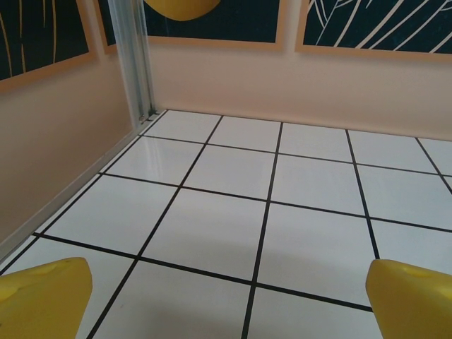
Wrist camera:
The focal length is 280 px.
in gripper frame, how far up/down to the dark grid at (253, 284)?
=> Move the gripper 10.4 centimetres down.
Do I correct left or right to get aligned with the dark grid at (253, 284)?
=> Pretty sure it's right.
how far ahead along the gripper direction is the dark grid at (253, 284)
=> The dark grid at (253, 284) is 8.7 centimetres ahead.
